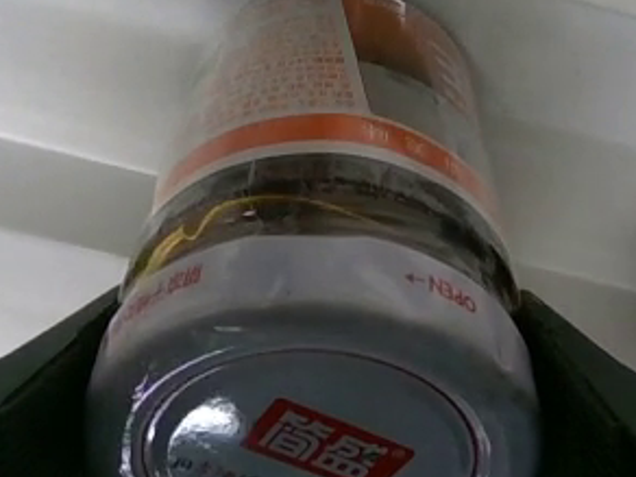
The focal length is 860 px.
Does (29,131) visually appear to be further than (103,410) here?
Yes

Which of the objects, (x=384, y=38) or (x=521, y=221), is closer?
(x=384, y=38)

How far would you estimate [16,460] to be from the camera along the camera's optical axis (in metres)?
0.096

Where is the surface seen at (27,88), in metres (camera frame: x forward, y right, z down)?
(0.200, -0.067, -0.035)

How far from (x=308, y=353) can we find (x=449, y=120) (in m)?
0.056

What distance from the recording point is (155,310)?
0.102 meters

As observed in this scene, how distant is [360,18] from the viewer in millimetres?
155

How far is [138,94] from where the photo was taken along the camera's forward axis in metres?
0.197

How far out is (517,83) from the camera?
0.594ft

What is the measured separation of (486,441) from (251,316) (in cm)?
3.4

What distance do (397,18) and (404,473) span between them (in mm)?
86

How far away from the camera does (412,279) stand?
100 millimetres

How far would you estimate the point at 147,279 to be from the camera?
4.28 inches

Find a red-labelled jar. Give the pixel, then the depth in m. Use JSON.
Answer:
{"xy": [314, 438], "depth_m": 0.108}

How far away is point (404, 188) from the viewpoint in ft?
0.368

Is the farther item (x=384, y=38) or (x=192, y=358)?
(x=384, y=38)

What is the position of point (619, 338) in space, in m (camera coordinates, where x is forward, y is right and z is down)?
(0.213, 0.077, 0.025)

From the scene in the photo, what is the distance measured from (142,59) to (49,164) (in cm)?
3.9
